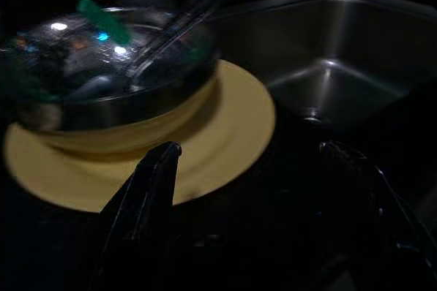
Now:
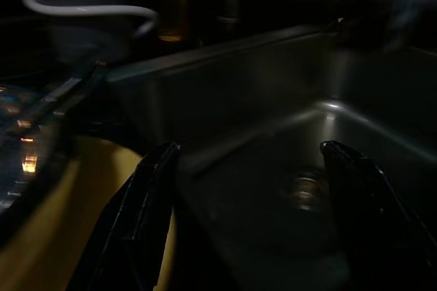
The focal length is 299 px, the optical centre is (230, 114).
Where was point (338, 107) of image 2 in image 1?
[335, 63]
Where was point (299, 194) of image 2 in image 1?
hidden
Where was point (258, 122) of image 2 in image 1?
[270, 75]
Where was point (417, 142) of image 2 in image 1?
[400, 90]
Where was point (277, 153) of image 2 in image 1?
[286, 100]
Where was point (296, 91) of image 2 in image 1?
[301, 48]
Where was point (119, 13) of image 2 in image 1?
out of view
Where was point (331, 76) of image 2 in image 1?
[330, 36]
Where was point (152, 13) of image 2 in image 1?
out of view
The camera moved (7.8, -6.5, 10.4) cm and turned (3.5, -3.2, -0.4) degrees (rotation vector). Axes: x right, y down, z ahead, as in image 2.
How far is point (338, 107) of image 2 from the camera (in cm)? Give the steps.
Same point in image 1: (335, 63)
Lens distortion: small
With the camera's turn undone = (335, 63) rotated by (-3.5, 3.2, 0.4) degrees = (353, 82)
Parallax in y = 82 - 107 = -25 px
Pixels from centre = 82 - 114 = -32 px
Depth = (focal length * move down - pixels from centre * move ahead) / parallax = (299 * (-6.5) - (-32) * 10.4) / (-25) = (-1943.5 - (-332.8)) / (-25) = -1610.7 / (-25) = 64.4 cm
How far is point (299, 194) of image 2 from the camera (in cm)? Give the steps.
Same point in image 1: hidden, so can't triangulate
Depth ≈ 49.9 cm
